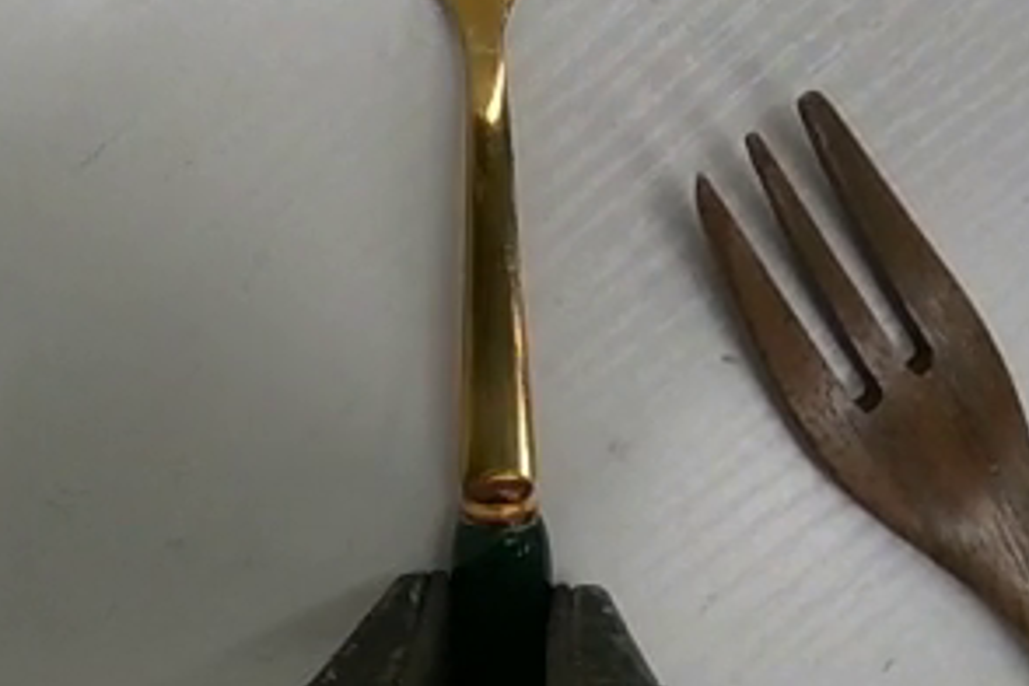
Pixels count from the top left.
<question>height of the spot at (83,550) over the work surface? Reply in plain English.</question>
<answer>Its height is 0.0 cm.</answer>
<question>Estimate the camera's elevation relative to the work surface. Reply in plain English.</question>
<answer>The camera is at 13.8 cm.</answer>
